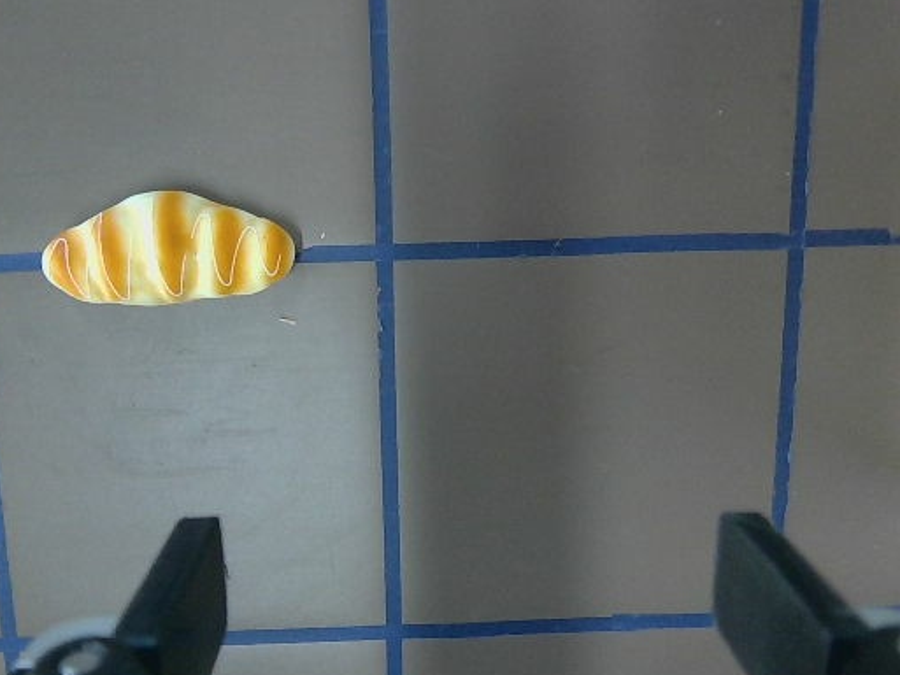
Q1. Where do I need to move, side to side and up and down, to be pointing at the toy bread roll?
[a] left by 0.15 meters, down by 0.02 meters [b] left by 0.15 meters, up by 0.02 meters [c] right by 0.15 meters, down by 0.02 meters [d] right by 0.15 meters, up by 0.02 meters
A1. [b]

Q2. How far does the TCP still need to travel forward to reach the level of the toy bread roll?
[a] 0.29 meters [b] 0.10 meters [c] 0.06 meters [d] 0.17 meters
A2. [a]

